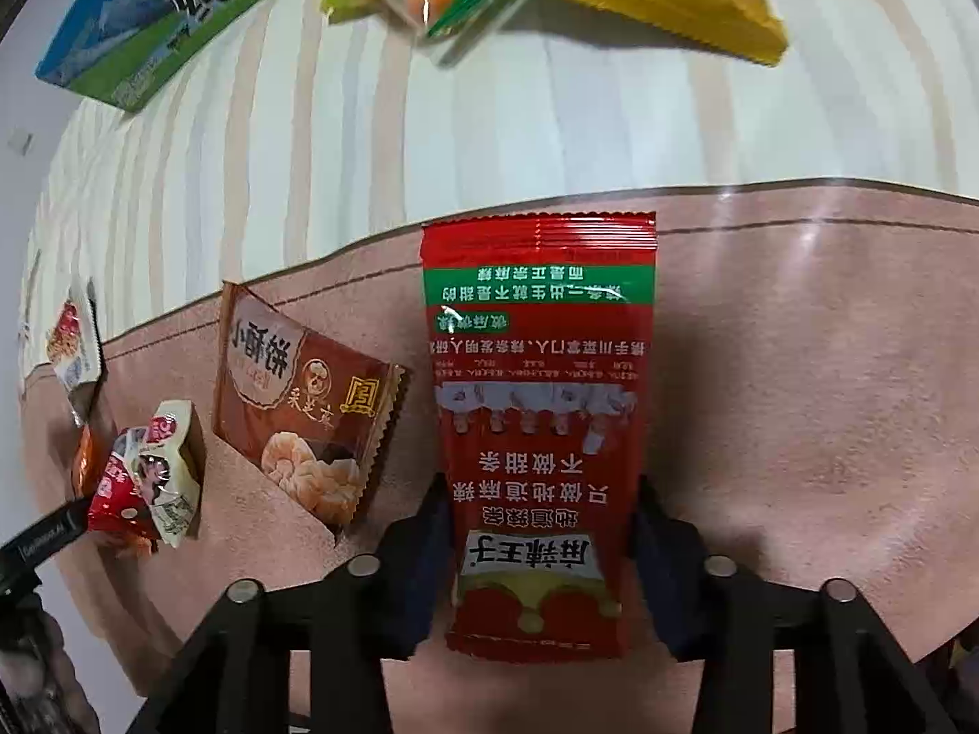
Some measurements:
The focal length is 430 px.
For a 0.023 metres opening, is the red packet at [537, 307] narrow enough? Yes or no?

No

